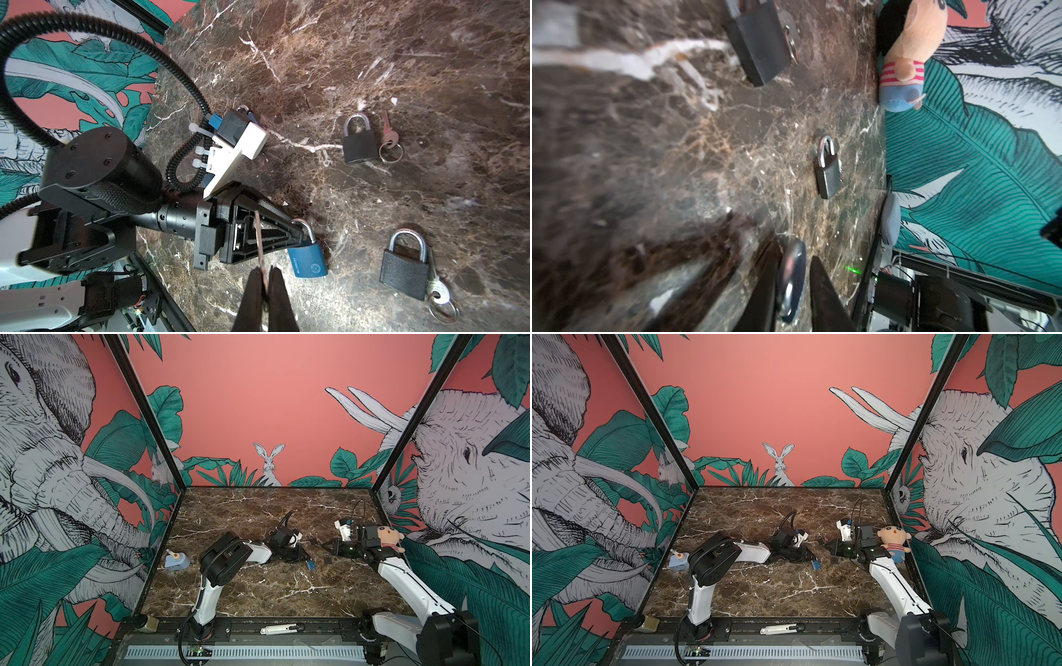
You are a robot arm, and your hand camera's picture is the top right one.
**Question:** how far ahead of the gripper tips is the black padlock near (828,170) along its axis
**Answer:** 0.076 m or so.

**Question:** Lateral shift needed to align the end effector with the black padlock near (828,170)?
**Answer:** Roughly 0.033 m to the right for the black padlock near (828,170).

